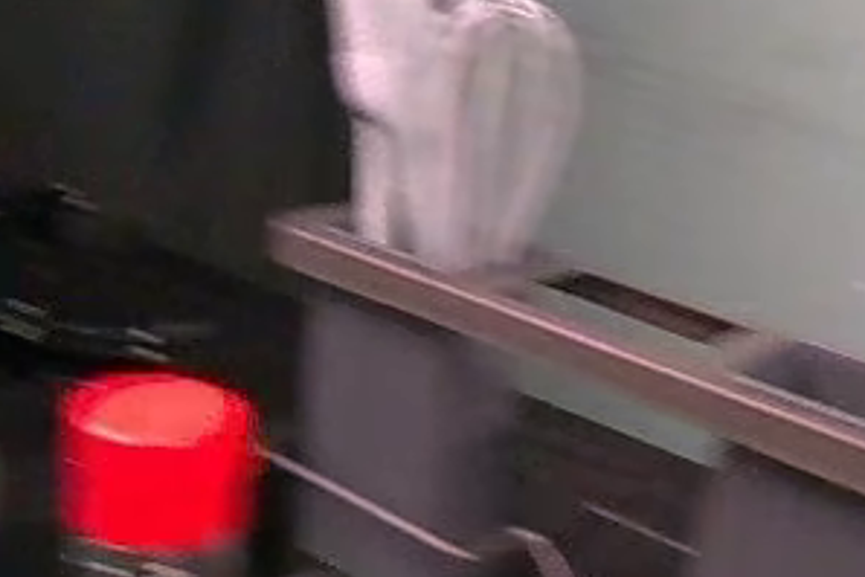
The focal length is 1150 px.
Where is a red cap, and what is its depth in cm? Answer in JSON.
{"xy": [161, 456], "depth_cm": 19.8}
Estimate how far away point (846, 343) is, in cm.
90.1
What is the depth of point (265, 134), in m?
1.00
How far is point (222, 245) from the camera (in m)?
1.02
